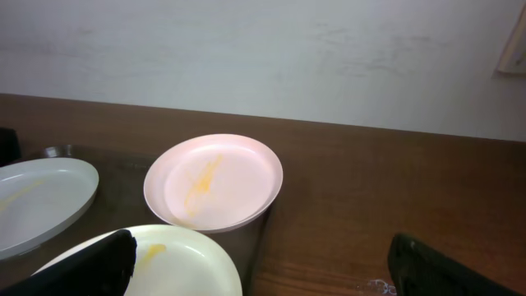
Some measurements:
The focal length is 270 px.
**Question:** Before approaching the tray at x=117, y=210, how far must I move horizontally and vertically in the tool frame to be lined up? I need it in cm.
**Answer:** left: 18.6 centimetres, down: 14.7 centimetres

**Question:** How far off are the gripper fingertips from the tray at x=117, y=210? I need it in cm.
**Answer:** 31.4 centimetres

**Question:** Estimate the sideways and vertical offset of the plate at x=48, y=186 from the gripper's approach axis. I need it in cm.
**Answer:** left: 30.9 centimetres, down: 13.9 centimetres

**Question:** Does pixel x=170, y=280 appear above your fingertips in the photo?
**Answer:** no

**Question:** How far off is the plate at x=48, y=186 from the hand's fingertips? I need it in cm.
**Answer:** 42.0 centimetres

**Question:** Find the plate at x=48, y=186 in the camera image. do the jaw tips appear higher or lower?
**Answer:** lower

